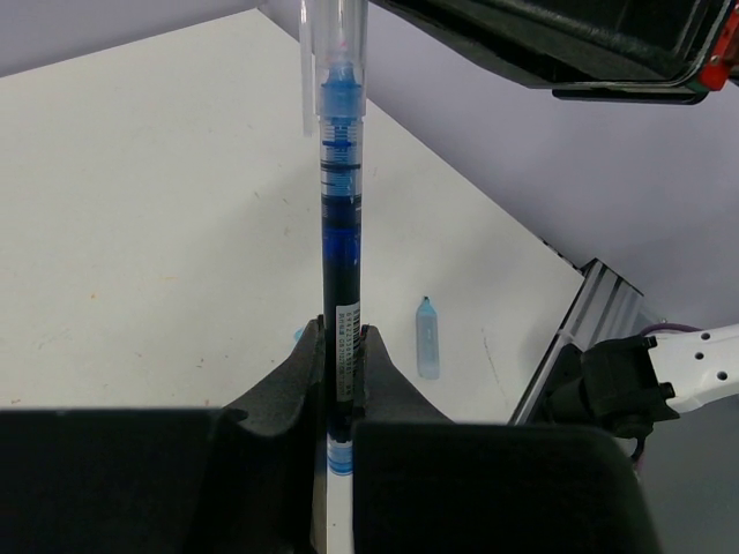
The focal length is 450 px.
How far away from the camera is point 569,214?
2.272ft

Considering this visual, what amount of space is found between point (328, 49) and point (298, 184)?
19.82 inches

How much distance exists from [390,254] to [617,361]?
0.916 ft

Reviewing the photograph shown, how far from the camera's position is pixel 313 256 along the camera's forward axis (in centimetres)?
53.5

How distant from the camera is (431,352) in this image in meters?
0.52

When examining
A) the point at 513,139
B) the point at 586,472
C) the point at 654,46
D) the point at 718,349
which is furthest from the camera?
the point at 513,139

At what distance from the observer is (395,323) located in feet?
1.73

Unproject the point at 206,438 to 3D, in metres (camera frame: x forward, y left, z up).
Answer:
(0.034, 0.012, -0.012)

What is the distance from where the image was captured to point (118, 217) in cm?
47.7

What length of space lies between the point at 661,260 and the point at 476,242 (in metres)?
0.28

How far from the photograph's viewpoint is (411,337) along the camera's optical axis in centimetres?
52.4

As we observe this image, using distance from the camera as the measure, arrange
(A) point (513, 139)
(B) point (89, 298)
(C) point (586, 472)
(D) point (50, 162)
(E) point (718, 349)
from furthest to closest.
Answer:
(A) point (513, 139) > (D) point (50, 162) > (B) point (89, 298) > (E) point (718, 349) > (C) point (586, 472)

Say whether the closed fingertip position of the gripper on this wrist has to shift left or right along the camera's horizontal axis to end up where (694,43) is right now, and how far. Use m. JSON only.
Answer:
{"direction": "right", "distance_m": 0.072}

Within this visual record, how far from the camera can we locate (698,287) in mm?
646

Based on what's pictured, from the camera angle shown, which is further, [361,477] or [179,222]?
[179,222]

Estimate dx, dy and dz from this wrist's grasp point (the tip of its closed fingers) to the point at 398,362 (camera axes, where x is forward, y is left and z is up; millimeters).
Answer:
(353, -40, -74)

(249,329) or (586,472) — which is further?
(249,329)

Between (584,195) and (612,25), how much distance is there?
25.10 inches

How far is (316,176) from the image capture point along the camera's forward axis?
603mm

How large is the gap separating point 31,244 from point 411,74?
0.56 metres

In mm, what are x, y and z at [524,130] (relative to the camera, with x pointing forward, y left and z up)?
(658, -230, 218)

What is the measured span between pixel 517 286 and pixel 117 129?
0.55 m

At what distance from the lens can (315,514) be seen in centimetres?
7.1

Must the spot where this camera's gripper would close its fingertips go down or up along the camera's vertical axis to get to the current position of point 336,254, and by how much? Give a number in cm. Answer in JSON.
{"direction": "up", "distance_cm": 2.4}

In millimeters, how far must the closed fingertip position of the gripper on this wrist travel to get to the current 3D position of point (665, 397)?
368

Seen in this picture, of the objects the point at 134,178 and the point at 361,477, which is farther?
the point at 134,178

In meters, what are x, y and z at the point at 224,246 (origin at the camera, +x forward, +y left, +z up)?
(0.502, 0.159, 0.037)
